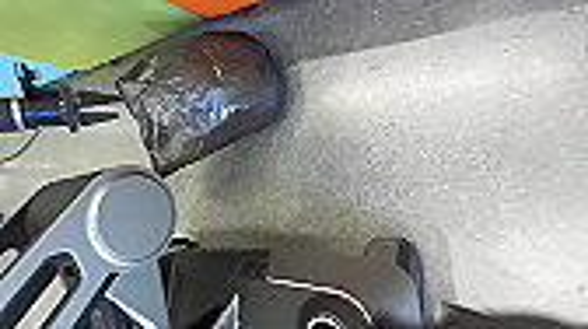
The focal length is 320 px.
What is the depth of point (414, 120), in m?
0.584
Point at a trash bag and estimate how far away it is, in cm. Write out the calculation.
Position in the image: (201, 89)
Edge pixels: (141, 123), (270, 61)
Size in the image = sqrt((270 - 141)^2 + (123 - 61)^2) = 143 px
Actual size: about 28.4 cm
Depth = focal length * actual size / size in the image = 320 * 28.4 / 143 = 63.6 cm
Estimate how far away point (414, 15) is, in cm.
58.6
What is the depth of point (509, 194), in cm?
50.2
